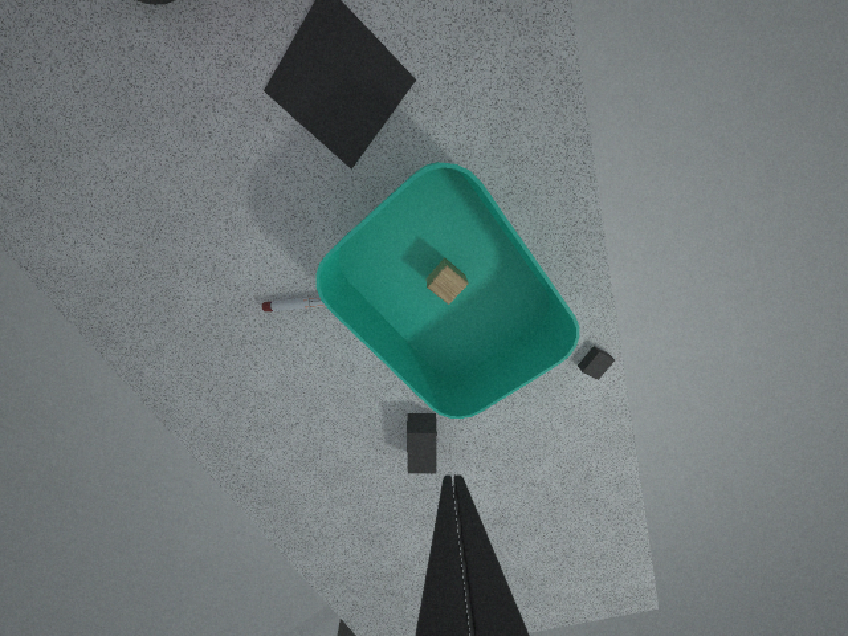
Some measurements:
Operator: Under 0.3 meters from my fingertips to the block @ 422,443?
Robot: No.
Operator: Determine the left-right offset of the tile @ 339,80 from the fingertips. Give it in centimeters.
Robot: Around 7.4 centimeters left.
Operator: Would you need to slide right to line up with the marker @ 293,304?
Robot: No.
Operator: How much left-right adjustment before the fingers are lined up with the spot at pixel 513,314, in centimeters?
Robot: Close to 10.1 centimeters right.
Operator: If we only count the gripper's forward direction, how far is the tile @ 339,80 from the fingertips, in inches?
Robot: 11.4 inches along the approach axis.
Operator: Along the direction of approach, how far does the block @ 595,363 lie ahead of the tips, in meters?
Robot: Roughly 0.275 meters.
